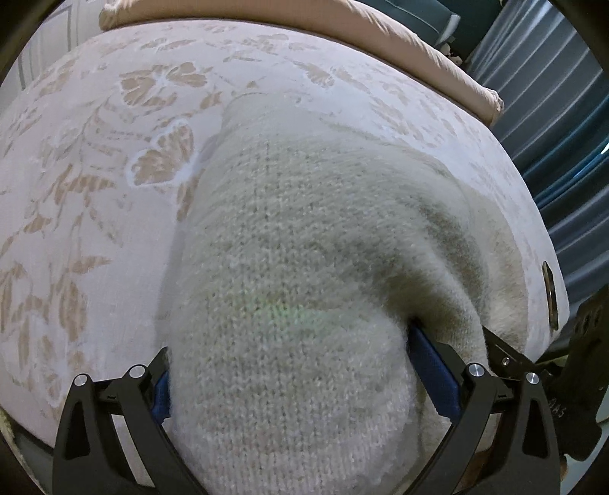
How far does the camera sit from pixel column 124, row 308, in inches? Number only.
3.7

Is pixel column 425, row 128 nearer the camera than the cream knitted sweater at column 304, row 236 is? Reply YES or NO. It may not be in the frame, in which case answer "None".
NO

